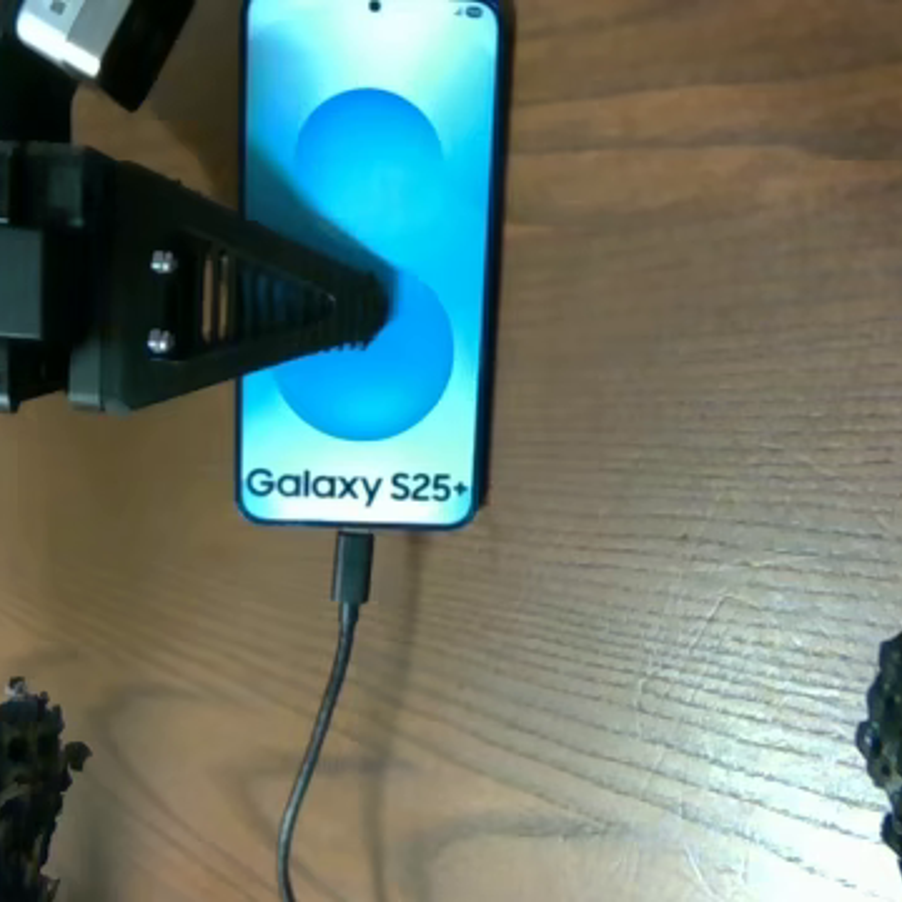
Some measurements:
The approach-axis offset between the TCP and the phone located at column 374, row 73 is 19.9 centimeters.
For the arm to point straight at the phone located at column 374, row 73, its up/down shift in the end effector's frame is 7.2 centimeters up.
